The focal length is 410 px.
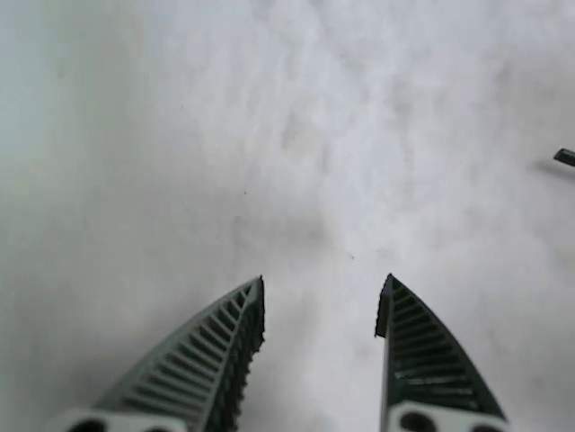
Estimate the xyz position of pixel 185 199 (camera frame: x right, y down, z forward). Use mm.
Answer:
(-32, -4, 141)

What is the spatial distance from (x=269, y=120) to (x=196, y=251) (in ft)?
0.17

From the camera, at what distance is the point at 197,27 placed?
0.14 metres

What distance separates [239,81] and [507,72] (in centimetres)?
8.4

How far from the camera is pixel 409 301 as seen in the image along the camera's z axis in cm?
10.8

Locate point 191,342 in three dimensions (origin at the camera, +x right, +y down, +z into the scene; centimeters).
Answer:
(-2.1, 3.1, 9.7)

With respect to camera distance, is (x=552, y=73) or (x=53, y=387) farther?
(x=53, y=387)

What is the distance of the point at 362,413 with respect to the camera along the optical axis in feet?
0.47

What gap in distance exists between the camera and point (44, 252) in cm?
14.9

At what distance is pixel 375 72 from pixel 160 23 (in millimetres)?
73

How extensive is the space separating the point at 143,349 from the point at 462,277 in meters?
0.11

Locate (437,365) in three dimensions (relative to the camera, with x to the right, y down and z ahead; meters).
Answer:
(0.033, 0.032, 0.086)

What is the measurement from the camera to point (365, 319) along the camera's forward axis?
138 mm

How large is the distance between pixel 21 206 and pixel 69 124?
3.5cm

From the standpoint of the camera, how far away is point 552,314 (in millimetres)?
133

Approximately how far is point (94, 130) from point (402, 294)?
11.4cm

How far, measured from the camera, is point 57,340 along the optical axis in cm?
15.2

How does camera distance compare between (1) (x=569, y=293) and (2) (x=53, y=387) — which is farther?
(2) (x=53, y=387)

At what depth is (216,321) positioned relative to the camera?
4.07 inches

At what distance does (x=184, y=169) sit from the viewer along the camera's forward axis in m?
0.14
